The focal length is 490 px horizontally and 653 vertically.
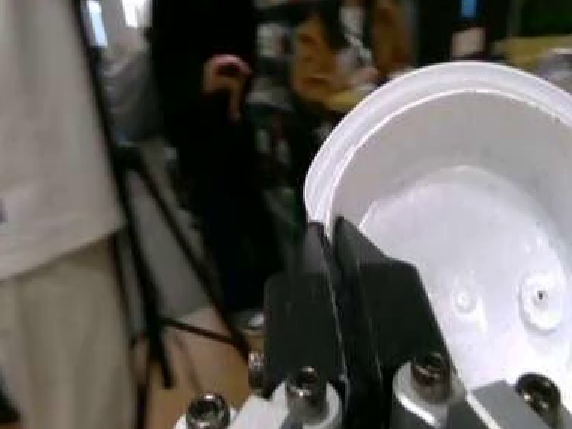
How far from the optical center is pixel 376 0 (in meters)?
2.179

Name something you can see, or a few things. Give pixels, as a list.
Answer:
- pale plastic pack (509, 260)

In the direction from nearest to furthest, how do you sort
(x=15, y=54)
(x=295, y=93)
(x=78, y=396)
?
(x=15, y=54) < (x=78, y=396) < (x=295, y=93)

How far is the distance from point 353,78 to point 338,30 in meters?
0.190

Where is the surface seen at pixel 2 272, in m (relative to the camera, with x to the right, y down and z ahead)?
(-0.446, 0.068, 0.755)

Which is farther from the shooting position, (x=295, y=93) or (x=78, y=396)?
(x=295, y=93)

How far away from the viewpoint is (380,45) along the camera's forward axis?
2.169 meters

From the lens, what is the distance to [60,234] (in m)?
0.769

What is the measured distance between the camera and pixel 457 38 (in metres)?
1.418

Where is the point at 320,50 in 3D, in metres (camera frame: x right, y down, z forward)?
(0.155, -0.539, 2.166)

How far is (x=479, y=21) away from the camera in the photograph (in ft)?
4.698

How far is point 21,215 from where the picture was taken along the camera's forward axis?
0.749 m

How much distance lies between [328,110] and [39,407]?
1504 mm

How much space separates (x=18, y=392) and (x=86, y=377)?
0.372ft

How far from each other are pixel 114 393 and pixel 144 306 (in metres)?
0.185

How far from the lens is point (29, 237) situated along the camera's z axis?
0.755m

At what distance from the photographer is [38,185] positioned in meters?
0.750

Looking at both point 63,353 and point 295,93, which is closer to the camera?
point 63,353
